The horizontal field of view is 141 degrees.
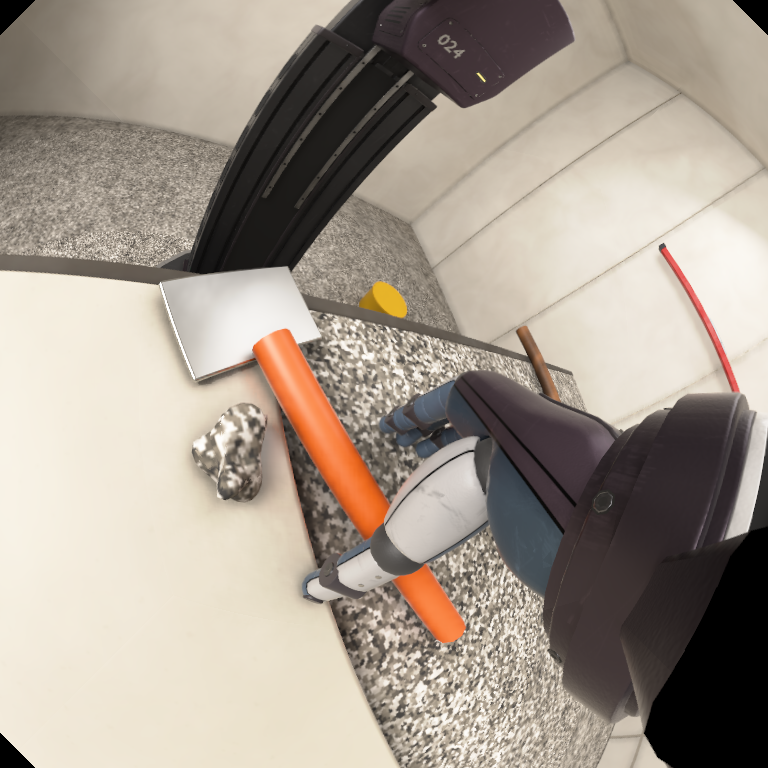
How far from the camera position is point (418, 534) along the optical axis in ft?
0.247

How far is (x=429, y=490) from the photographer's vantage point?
7.5 centimetres

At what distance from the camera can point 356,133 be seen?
17.46 inches

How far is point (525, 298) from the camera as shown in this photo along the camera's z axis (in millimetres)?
1836

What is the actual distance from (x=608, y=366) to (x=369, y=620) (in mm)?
1846

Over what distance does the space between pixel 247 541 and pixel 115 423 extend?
0.067 meters

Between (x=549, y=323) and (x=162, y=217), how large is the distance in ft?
6.962

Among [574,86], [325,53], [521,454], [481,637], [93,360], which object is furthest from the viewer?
[574,86]

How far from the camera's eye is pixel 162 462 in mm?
92

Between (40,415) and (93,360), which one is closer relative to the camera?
(40,415)

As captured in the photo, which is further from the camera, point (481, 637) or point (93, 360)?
point (481, 637)

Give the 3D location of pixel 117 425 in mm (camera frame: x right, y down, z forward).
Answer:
(-97, 15, 84)

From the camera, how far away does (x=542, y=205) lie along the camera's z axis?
66.94 inches

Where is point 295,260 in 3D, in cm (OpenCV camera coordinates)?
(-22.4, -31.2, 72.7)

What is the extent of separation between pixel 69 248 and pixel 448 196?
2.593 meters

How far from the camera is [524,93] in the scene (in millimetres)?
1392

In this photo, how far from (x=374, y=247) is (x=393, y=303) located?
65.9 cm

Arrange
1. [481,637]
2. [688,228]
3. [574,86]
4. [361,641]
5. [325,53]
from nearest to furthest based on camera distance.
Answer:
[361,641] < [481,637] < [325,53] < [688,228] < [574,86]

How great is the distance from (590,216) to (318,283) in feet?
5.607

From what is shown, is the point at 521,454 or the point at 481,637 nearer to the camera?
the point at 521,454

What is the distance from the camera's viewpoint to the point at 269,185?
49.9 centimetres

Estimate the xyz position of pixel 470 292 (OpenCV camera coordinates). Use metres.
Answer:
(0.628, -0.664, 2.145)

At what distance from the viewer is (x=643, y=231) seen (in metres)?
1.225
